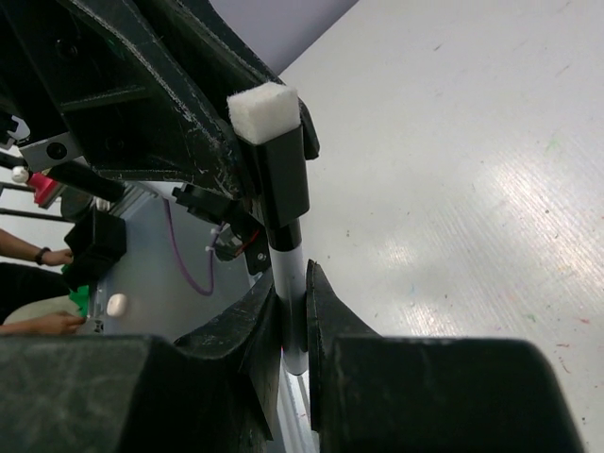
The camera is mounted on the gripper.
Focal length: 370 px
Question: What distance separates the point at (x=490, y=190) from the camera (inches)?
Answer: 15.6 inches, roughly.

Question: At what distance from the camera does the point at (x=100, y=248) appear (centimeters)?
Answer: Looks like 79.1 centimeters.

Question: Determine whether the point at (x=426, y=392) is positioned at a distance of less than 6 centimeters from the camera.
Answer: yes

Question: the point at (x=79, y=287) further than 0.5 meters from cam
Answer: yes

